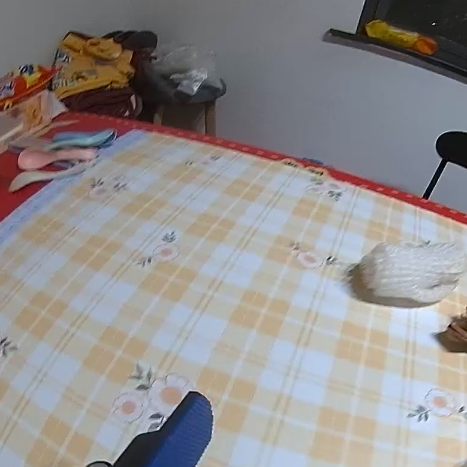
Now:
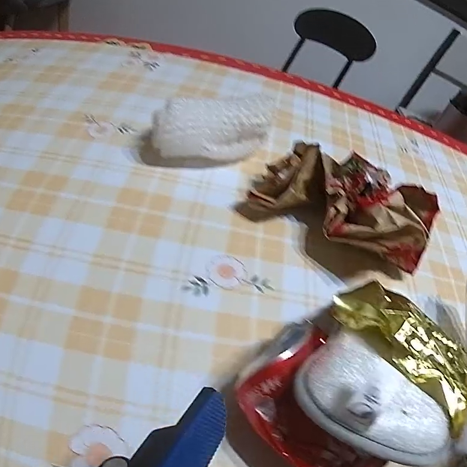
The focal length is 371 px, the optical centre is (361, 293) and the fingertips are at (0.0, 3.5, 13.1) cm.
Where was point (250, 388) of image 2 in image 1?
out of view
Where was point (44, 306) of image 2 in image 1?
[286, 419]
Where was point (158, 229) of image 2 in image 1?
[381, 362]
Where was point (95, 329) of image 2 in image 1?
[337, 443]
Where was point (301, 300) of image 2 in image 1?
out of view
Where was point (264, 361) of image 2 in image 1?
out of view
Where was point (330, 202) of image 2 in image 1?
out of view
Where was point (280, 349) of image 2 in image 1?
out of view
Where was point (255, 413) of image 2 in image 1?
out of view
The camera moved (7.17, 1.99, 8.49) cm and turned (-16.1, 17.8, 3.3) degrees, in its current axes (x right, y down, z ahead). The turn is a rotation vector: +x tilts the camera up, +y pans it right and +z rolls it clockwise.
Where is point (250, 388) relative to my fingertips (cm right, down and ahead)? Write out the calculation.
Same point in image 1: out of view, so can't triangulate
Depth: about 18.6 cm
Right of the camera: about -5.9 cm
Down from the camera: about 5.0 cm
Offset = (right, down, depth) - fingertips = (-5.9, 5.0, 18.6) - (0.0, 3.5, 13.1) = (-5.9, 1.5, 5.5) cm
Between the fingers? no
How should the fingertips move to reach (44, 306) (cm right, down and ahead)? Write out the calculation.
Same point in image 1: (286, 419)
Lens distortion: too large to triangulate
Depth: about 18.0 cm
Right of the camera: about -21.3 cm
Down from the camera: about 0.9 cm
Offset = (right, down, depth) - fingertips = (-21.3, 0.9, 18.0) - (0.0, 3.5, 13.1) = (-21.3, -2.6, 4.9) cm
Between the fingers? no
